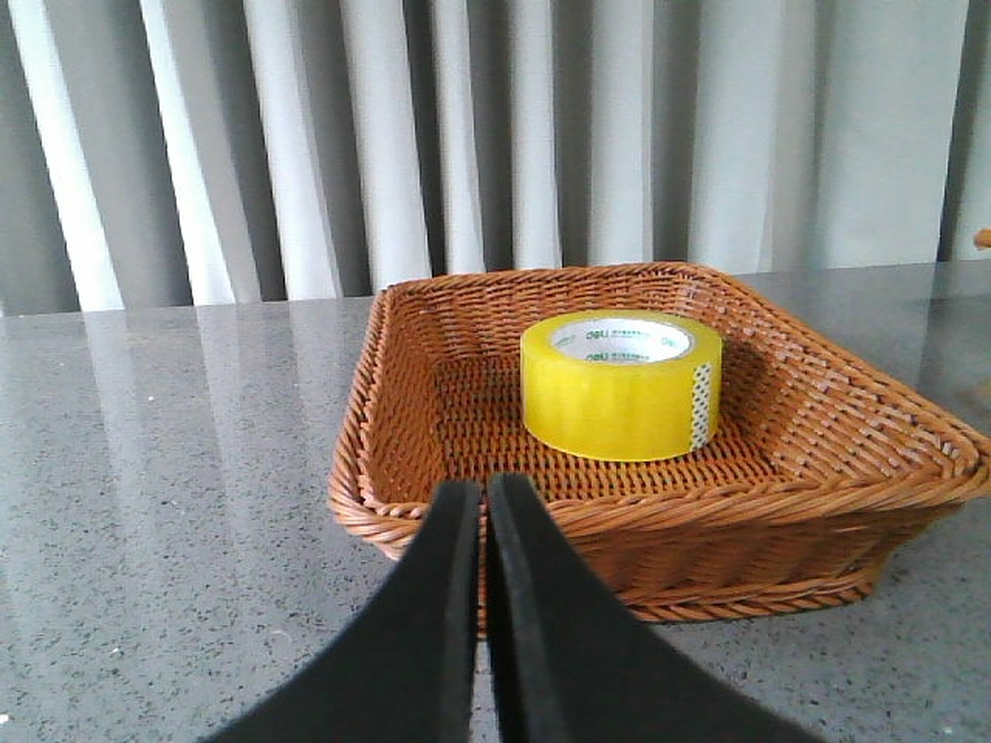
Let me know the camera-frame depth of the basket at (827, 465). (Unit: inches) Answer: roughly 13.8 inches
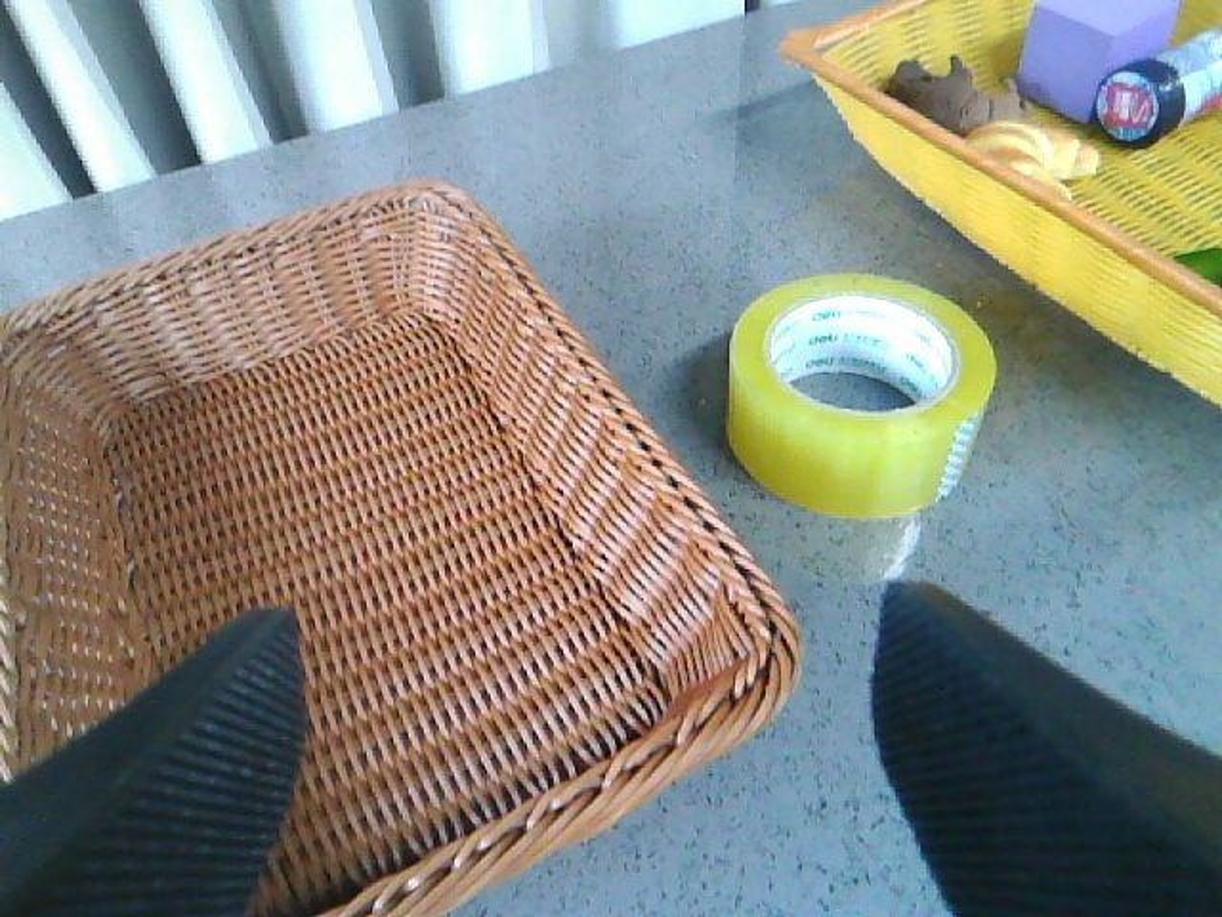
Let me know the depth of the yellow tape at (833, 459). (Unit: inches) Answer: roughly 15.2 inches
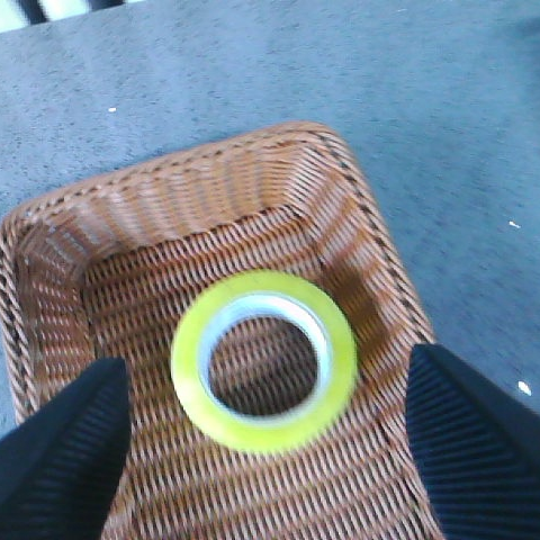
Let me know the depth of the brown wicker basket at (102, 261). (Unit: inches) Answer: roughly 16.3 inches
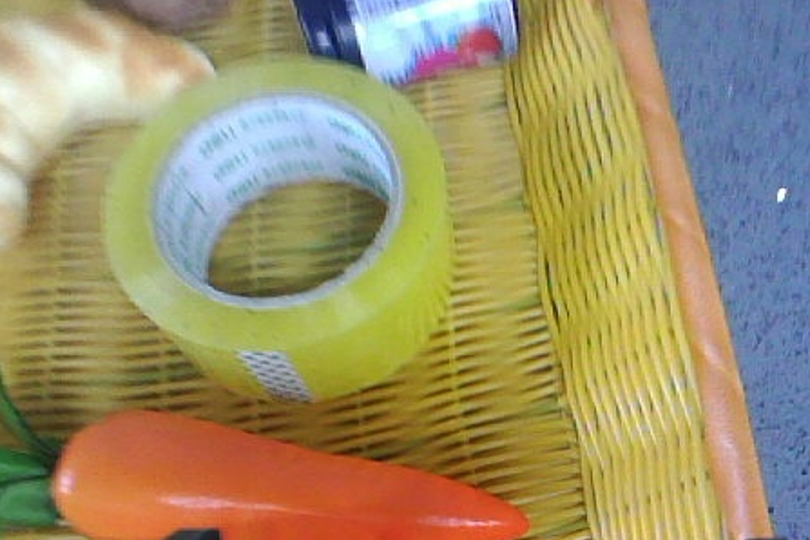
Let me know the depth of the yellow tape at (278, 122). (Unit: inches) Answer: roughly 12.3 inches
